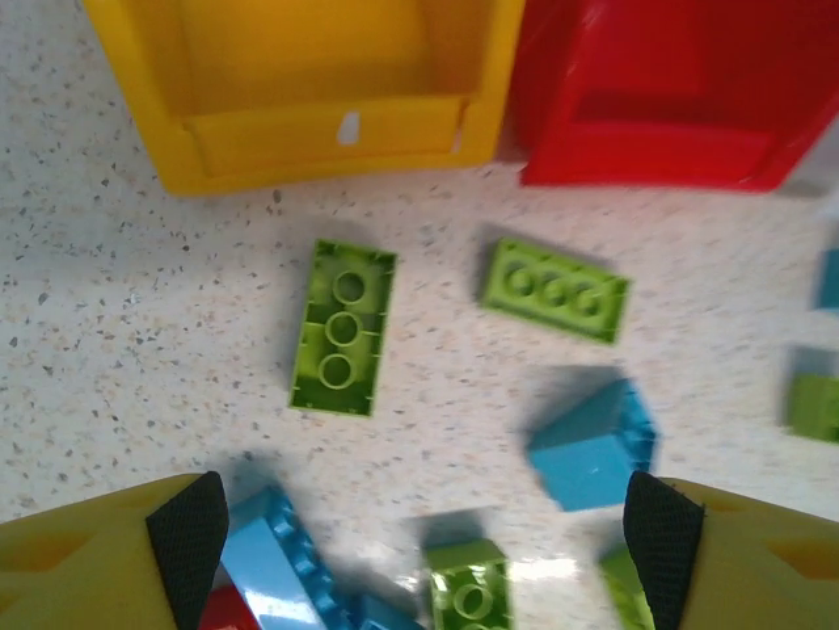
To place the green brick located at x=469, y=600 at the green lego located at x=342, y=331, the robot would have to move it horizontally to the left in the image.
compared to the green lego located at x=342, y=331, the blue brick located at x=586, y=453 is more to the right in this shot.
Which way the green brick located at x=469, y=600 moves to reach the yellow bin located at x=252, y=92, left or right in the image: left.
Vertical direction in the photo, the green brick located at x=469, y=600 to the yellow bin located at x=252, y=92: up.
In this shot, the vertical image direction of the yellow bin located at x=252, y=92 with respect to the blue brick located at x=586, y=453 is up.
